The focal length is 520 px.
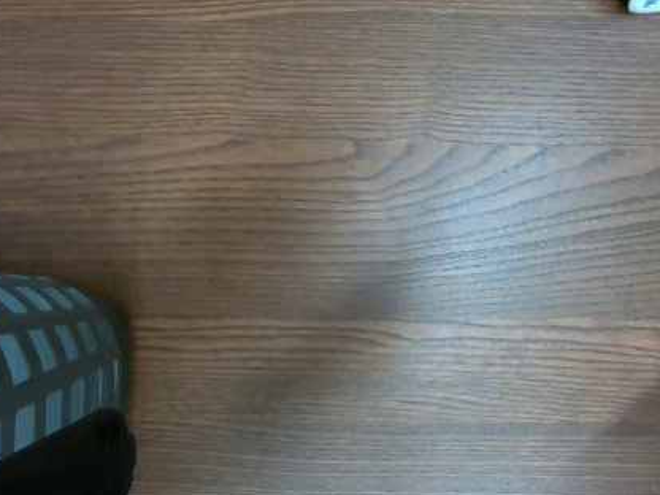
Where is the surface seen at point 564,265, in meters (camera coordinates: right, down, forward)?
(0.162, 0.013, 0.341)

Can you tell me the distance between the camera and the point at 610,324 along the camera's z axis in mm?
338

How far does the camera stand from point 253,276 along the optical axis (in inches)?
14.12

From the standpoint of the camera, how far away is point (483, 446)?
34.6 cm

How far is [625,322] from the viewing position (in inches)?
13.29

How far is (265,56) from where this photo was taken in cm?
35.8

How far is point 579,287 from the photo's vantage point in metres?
0.340

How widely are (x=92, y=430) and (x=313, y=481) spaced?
0.988 feet

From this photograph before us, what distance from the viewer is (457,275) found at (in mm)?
347

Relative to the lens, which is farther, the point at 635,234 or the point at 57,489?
the point at 635,234

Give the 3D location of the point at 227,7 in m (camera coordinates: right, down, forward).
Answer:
(-0.068, -0.163, 0.360)

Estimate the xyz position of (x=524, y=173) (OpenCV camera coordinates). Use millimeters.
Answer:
(134, -51, 343)

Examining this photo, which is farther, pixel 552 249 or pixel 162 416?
pixel 162 416

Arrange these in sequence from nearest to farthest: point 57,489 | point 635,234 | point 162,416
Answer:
point 57,489 < point 635,234 < point 162,416

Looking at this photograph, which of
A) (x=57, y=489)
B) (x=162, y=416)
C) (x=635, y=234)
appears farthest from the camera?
(x=162, y=416)

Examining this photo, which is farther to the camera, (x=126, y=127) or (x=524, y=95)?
(x=126, y=127)

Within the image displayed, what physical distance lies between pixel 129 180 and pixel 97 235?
44 mm

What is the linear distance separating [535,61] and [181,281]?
285 millimetres

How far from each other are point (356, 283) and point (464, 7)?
203 millimetres

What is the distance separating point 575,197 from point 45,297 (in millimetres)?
324

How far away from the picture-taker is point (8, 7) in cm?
37.2

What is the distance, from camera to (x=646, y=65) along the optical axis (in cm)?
33.6

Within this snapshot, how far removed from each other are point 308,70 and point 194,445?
0.268 meters
